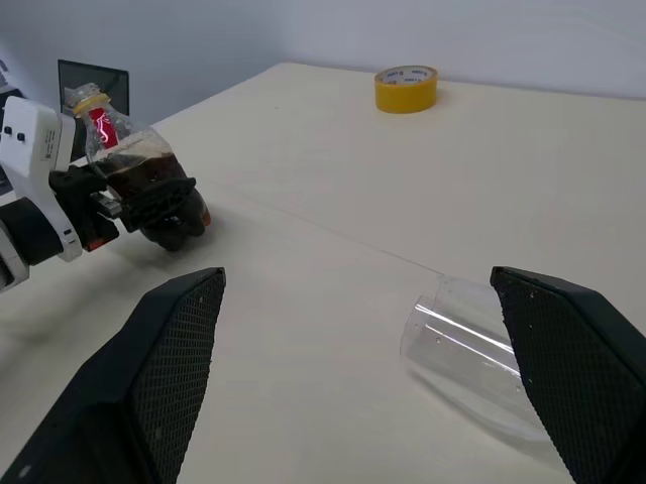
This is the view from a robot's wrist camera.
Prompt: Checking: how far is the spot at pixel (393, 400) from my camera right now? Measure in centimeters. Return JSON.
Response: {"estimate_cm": 23.6}

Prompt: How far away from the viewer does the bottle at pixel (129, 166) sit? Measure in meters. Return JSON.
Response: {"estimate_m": 0.313}

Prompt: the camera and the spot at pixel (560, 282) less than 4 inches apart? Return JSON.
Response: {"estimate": true}

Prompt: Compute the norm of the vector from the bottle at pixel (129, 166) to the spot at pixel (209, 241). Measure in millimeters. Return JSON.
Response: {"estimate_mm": 101}

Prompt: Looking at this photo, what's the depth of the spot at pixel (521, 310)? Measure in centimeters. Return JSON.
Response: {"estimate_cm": 9.0}

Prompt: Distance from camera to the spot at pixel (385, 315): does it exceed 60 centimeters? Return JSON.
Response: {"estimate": false}

